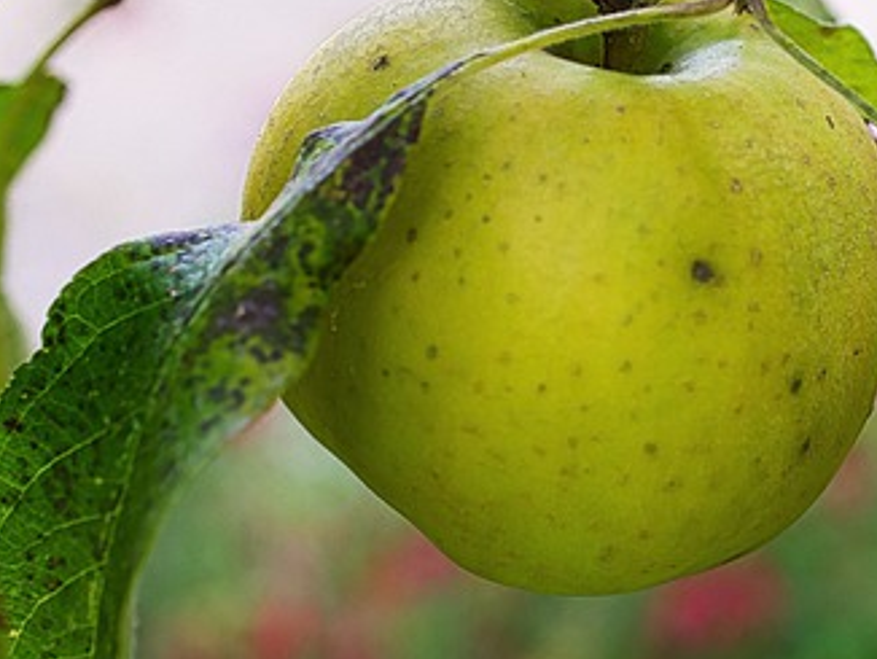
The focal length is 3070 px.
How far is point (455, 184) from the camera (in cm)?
35.7
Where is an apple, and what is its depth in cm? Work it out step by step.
Pixel: (595, 286)
Edge pixels: (391, 1), (773, 533)
Size in the image = sqrt((773 - 391)**2 + (533 - 1)**2) = 655 px
True size ~ 7.7 cm
Distance from the camera = focal length * true size / size in the image = 3070 * 7.7 / 655 = 36.1 cm
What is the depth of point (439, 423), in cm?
36.0
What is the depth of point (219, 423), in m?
0.319
